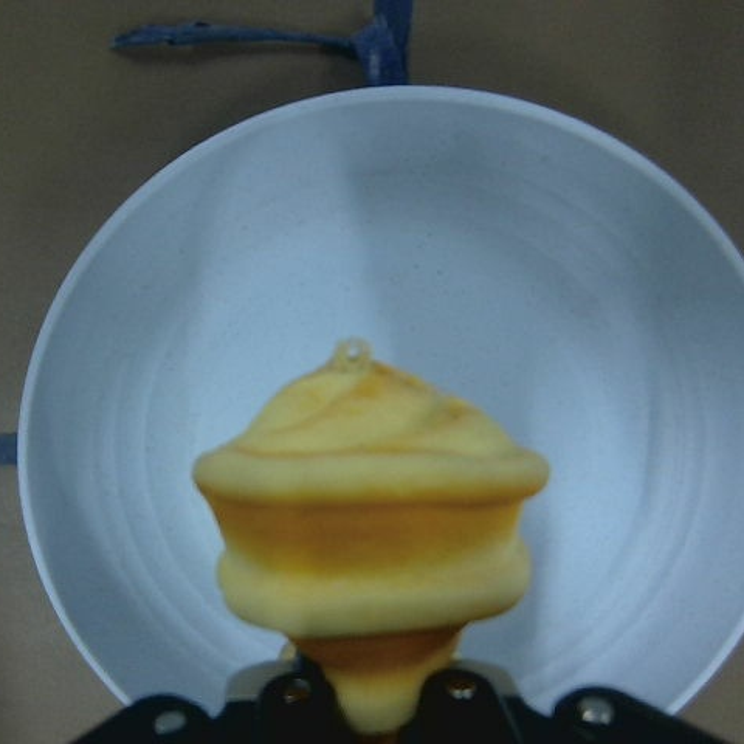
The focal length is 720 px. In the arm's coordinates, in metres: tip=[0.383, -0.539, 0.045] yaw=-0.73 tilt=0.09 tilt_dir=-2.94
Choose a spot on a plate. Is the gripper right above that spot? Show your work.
Plate: at (512, 256)
Going straight down, the gripper lands at: (353, 528)
Offset right in the image ≈ 0.044 m
Offset up in the image ≈ 0.080 m
Image right, in the arm's axes = (cos(yaw), sin(yaw)) = (cos(-0.73), sin(-0.73)) = (0.745, -0.667)
Image up, in the arm's axes = (-sin(yaw), cos(yaw)) = (0.667, 0.745)
Move = offset right · image right + offset up · image up = 0.044 · (0.745, -0.667) + 0.080 · (0.667, 0.745) = (0.086, 0.030) m
Target = tip + move = (0.383, -0.539) + (0.086, 0.030) = (0.469, -0.509) m
Distance to move = √(0.086² + 0.030²) = 0.091 m
Lined up (within 0.02 m)? 0.091 ≥ 0.02, so no
